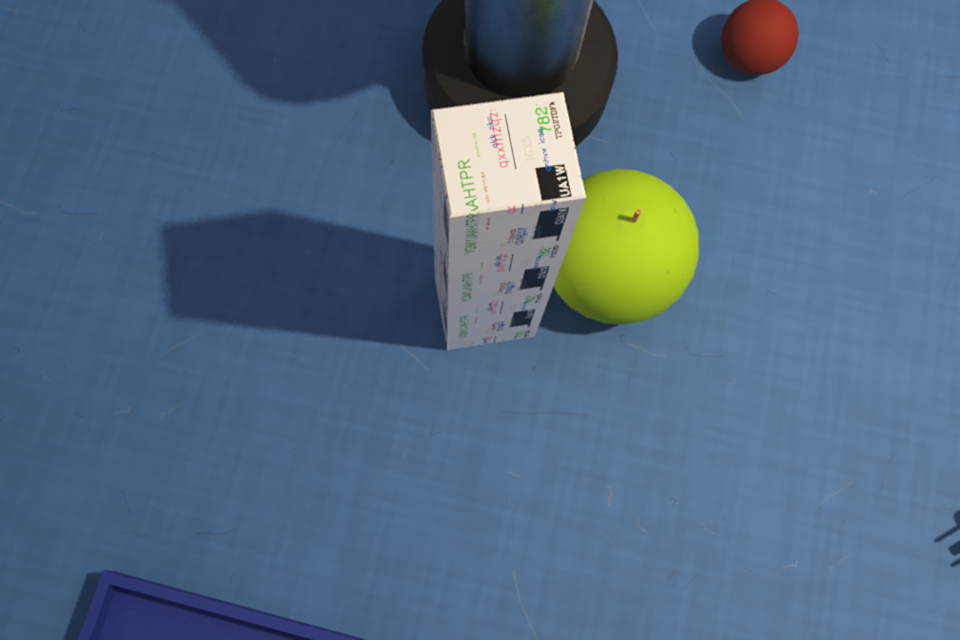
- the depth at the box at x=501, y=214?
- 30.4 cm
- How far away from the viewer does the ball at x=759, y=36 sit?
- 48.2 cm
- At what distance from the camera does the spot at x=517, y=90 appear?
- 46.1 cm
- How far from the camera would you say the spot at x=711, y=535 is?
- 44.8 cm
